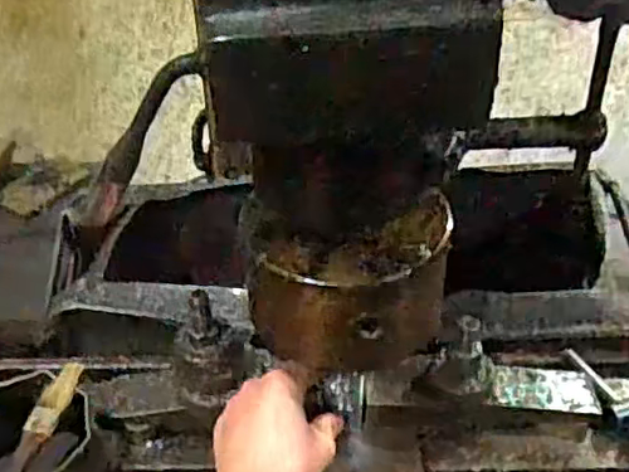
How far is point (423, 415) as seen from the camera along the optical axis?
0.581 meters

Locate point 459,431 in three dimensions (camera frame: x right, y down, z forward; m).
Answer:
(0.103, 0.143, 0.576)

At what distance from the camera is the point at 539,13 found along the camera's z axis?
62.35 inches

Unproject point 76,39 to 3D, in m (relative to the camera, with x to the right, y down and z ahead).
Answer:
(-0.513, -0.416, 1.646)

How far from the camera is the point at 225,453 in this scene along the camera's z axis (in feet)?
1.612

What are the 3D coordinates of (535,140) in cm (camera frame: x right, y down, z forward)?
(11.2, -4.9, 42.0)

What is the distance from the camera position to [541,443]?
1.922ft

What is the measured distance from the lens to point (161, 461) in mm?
580

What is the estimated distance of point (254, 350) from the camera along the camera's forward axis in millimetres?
561

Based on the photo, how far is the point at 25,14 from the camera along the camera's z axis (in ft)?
5.317

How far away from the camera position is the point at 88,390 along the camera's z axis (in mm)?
563

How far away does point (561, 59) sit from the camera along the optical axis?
165.1 centimetres

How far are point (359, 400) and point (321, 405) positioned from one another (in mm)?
28
